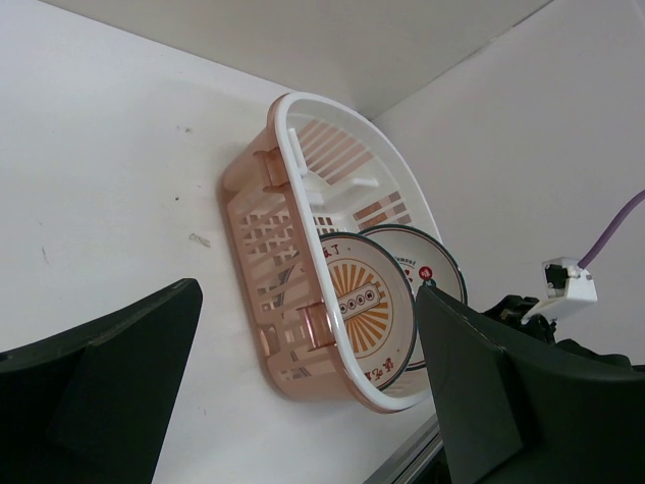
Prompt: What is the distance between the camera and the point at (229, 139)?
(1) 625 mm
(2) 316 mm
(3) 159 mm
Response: (1) 625 mm

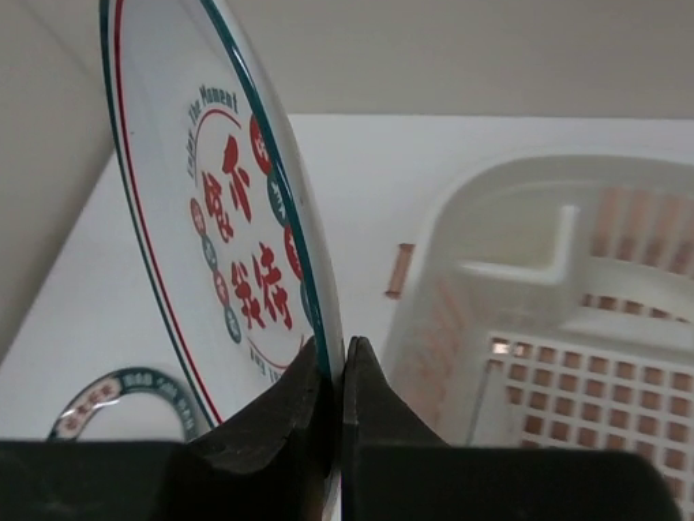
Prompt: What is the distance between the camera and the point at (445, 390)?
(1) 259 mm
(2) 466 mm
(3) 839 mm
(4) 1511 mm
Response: (2) 466 mm

